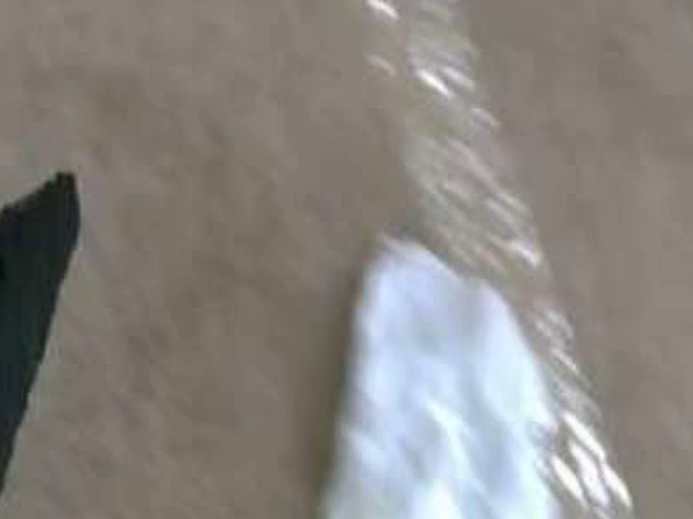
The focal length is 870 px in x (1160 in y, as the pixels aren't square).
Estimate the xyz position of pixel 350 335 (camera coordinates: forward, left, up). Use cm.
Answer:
(29.8, -0.2, -1.9)

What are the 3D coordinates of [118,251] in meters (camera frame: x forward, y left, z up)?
(0.268, 0.070, 0.002)

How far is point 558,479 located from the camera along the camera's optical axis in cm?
33.1

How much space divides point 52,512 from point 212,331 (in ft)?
0.20

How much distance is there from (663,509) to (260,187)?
0.640ft

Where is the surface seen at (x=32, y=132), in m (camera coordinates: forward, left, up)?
(0.260, 0.094, 0.029)

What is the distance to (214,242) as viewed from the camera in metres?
0.28

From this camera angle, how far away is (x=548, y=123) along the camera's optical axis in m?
0.34

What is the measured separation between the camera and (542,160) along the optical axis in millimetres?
339

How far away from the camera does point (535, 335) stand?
33.1 centimetres

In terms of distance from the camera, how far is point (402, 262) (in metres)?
0.30

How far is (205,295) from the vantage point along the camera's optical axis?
279 mm

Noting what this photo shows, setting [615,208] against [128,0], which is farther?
[615,208]

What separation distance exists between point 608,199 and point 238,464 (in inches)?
6.82

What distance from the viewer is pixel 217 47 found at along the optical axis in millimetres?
286

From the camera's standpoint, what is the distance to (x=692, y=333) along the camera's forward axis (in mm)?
367

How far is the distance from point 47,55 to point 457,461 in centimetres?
16.6

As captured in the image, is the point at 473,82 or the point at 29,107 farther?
the point at 473,82

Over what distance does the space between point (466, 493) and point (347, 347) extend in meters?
0.06

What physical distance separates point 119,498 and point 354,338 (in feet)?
0.28
